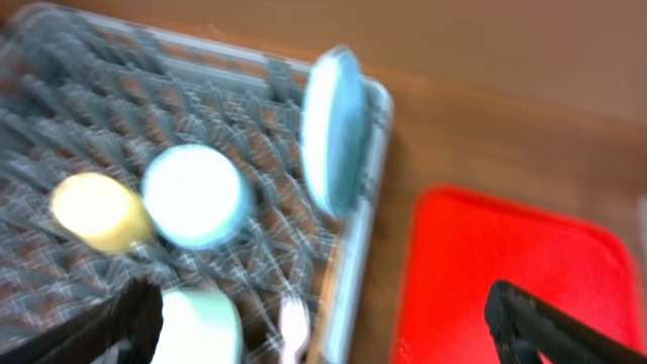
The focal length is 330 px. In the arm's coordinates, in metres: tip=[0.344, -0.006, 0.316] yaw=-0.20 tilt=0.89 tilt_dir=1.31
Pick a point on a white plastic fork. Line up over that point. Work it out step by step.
White plastic fork: pixel (295, 316)
Where the gripper would land: (302, 323)
Offset right in the image ~ -0.008 m
Offset up in the image ~ 0.005 m
Image right, in the arm's axes = (cos(yaw), sin(yaw)) = (cos(-0.20), sin(-0.20)) = (0.980, -0.199)
Image up, in the arm's axes = (-sin(yaw), cos(yaw)) = (0.199, 0.980)
Move = offset right * image right + offset up * image up = -0.008 * (0.980, -0.199) + 0.005 * (0.199, 0.980) = (-0.007, 0.006) m
New position = tip + move = (0.344, -0.006) + (-0.007, 0.006) = (0.337, 0.000) m
Length of the move = sqrt((-0.007)**2 + 0.006**2) = 0.009 m
Lined up before the move (within 0.02 m)? 0.009 < 0.02, so yes
